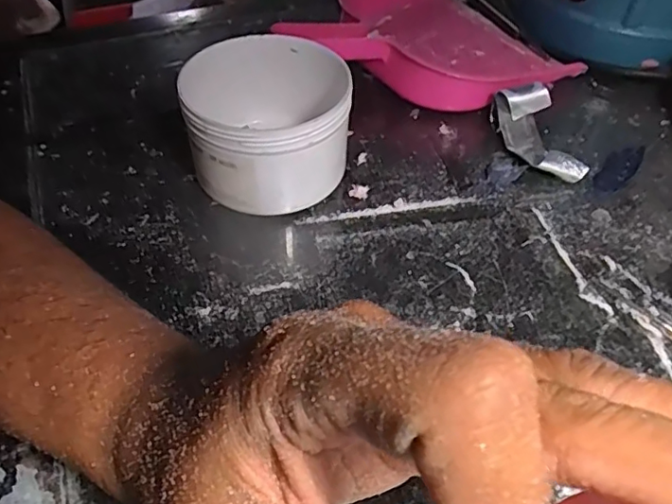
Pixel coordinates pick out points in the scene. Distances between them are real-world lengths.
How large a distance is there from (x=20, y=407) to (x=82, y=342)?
0.028 metres

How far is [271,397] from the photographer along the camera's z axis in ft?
0.346

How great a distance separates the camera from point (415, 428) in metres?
0.079

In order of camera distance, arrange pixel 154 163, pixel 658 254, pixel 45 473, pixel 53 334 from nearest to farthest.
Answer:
1. pixel 53 334
2. pixel 45 473
3. pixel 658 254
4. pixel 154 163

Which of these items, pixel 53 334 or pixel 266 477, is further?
pixel 53 334

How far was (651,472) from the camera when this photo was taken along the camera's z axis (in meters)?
0.089

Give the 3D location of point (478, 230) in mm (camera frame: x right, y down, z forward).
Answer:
(78, -12, 317)

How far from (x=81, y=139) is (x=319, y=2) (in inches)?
9.54

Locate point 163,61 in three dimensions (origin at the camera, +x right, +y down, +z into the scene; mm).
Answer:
(-127, -139, 415)

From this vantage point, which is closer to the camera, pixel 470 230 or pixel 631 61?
pixel 470 230

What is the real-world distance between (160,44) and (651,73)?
14.16 inches

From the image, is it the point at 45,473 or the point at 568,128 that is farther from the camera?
the point at 568,128

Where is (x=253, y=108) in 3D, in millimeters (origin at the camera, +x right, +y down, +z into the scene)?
(-49, -85, 336)

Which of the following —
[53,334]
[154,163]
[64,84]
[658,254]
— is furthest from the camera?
[64,84]

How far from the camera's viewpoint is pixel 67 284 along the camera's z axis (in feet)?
0.675

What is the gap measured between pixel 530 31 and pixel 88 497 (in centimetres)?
42.1

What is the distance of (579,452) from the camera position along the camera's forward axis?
94mm

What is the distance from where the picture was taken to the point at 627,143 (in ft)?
1.226

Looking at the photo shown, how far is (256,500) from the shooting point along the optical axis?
11.6cm

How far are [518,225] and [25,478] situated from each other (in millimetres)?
268

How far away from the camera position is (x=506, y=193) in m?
0.335

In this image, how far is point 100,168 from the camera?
34.0 centimetres

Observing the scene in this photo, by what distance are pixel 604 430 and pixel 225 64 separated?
28.8cm
